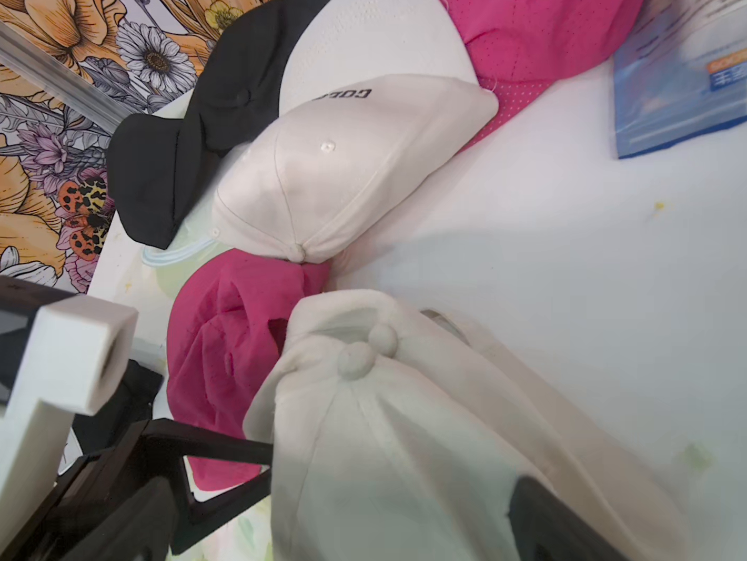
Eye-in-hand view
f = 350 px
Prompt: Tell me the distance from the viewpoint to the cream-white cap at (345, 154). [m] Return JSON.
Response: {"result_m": 0.219}

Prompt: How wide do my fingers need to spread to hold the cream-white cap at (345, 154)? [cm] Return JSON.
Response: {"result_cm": 8.6}

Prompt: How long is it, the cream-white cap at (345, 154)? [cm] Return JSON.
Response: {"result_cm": 18.5}

